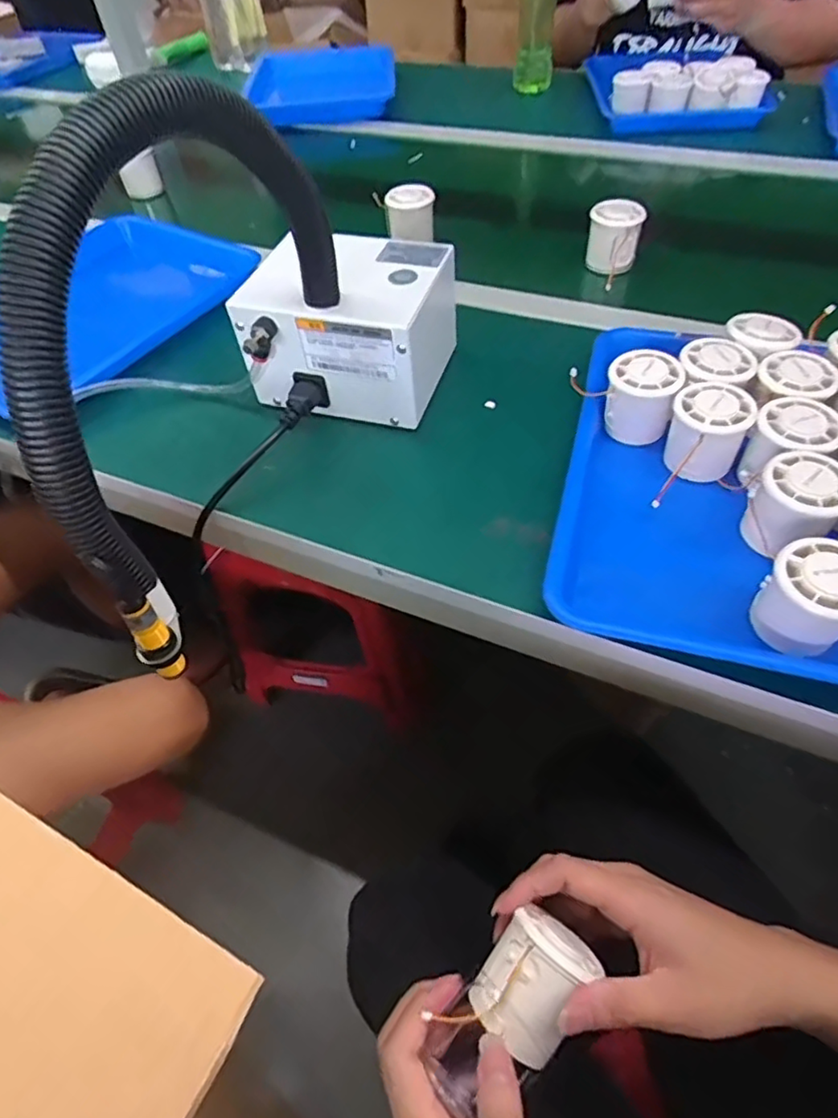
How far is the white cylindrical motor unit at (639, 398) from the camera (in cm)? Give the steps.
Edge pixels: (644, 349), (644, 446)
True span ≈ 8.0 cm
Span in pixels = 446 − 349 = 97 px
Focal length ≈ 610 px
Depth = focal length × true span ÷ span in pixels = 610 × 8.0 ÷ 97 = 50.3 cm
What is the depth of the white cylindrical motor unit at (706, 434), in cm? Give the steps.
Edge pixels: (710, 382), (710, 483)
True span ≈ 7.9 cm
Span in pixels = 483 − 382 = 101 px
Depth = focal length × true span ÷ span in pixels = 610 × 7.9 ÷ 101 = 47.7 cm
